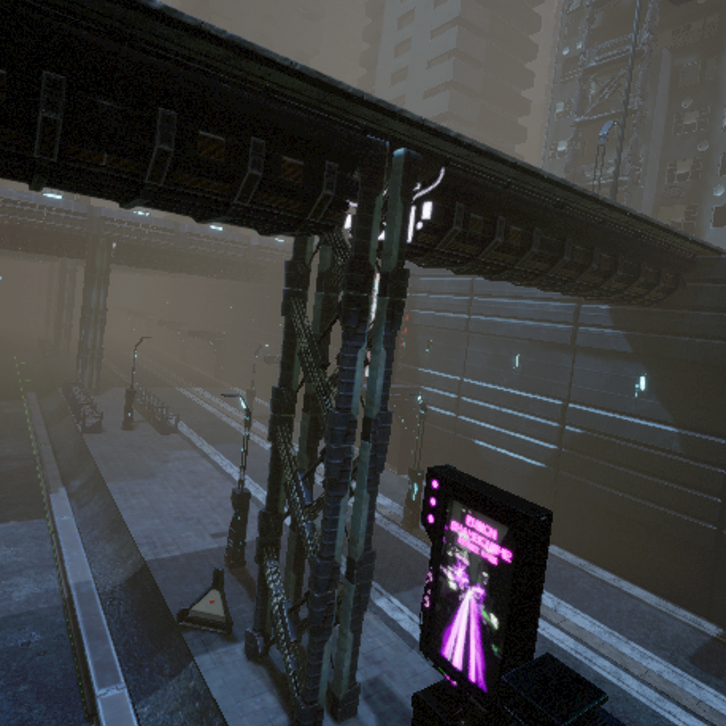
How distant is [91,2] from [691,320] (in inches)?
723

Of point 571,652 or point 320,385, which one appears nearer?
point 320,385

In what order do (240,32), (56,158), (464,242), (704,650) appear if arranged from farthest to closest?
1. (240,32)
2. (704,650)
3. (464,242)
4. (56,158)

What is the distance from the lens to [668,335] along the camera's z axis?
17.6m

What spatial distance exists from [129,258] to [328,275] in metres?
32.4

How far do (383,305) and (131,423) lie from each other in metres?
25.6

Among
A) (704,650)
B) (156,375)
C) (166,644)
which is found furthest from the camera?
(156,375)

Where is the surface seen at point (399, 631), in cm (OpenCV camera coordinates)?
(105, 743, 1455)

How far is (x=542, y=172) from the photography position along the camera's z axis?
1038 cm

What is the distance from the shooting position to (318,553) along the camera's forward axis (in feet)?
34.7

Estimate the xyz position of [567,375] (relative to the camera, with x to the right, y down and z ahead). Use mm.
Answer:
(8591, 478, 20959)

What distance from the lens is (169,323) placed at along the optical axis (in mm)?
60739

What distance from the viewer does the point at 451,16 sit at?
46968 millimetres

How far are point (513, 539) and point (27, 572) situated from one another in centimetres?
1706

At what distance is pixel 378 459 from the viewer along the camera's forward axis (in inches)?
423

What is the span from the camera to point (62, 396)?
125 ft

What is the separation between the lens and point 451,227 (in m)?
10.4

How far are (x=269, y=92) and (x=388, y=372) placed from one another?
18.3 feet

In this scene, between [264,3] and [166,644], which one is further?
[264,3]

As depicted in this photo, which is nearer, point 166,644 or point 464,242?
point 464,242

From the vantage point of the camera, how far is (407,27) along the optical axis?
5244 centimetres

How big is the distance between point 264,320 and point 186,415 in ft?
40.2

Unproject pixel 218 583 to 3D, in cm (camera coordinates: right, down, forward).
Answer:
(-390, 595, 1434)
